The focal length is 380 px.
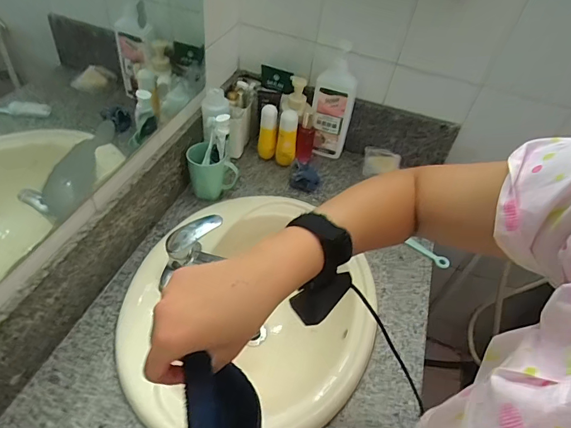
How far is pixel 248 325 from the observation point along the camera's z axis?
308 millimetres

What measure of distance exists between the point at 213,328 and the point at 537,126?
99.1 cm

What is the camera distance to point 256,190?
929 mm

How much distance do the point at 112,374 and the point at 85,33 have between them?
0.868 m

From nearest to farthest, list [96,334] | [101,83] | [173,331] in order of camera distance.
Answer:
[173,331], [96,334], [101,83]

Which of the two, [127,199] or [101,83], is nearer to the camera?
[127,199]

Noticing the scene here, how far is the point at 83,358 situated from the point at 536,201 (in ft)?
2.173

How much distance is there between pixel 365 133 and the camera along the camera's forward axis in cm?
102.2

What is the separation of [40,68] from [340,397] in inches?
53.35

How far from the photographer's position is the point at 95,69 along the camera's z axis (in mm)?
1105

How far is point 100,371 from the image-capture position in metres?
0.612

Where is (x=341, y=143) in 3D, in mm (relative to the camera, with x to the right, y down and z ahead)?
(149, -187, 1020)

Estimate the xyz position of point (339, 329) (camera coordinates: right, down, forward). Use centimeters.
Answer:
(10.1, 21.6, 72.1)

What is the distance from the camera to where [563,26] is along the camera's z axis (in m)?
0.748

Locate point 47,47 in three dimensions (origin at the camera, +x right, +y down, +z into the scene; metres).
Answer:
(-0.739, -0.517, 1.195)

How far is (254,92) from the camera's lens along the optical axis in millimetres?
953

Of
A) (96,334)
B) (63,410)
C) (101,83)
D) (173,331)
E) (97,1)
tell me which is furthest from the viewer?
(101,83)

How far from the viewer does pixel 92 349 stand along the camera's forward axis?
2.085 ft

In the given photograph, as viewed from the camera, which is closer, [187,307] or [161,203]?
[187,307]

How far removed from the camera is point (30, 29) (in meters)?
1.166

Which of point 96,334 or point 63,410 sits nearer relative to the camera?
point 63,410

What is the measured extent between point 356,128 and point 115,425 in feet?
2.725

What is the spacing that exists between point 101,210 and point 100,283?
14.5cm
